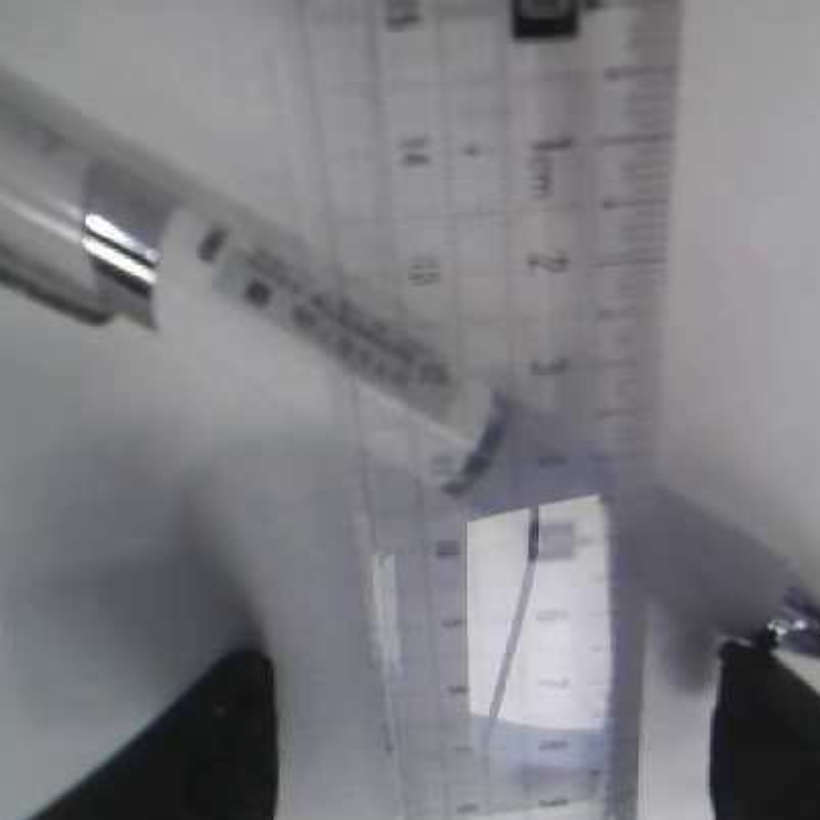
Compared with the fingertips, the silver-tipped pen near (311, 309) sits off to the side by 17mm left.
